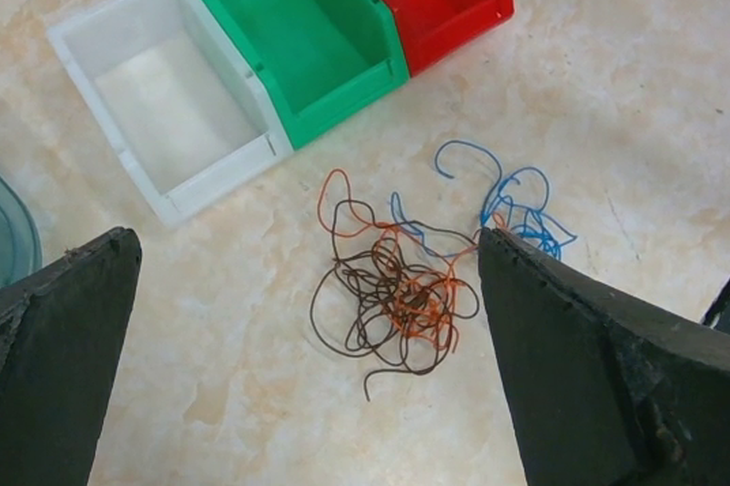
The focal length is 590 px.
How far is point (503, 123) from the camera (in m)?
0.53
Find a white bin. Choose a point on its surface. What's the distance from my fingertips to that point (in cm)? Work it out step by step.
Where the fingertips would meet: pixel (306, 244), depth ≈ 14.9 cm
White bin: pixel (166, 82), depth ≈ 53.8 cm
Ahead = object depth - fingertip depth = 53.8 - 14.9 = 38.9 cm
Right of the fingertips ≈ -12.8 cm
Down from the fingertips ≈ -9.7 cm
Straight-line distance = √(ahead² + right² + down²) = √(38.9² + (-12.8)² + (-9.7)²) = 42.1 cm
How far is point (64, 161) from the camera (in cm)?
51.2
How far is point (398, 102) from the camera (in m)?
0.54
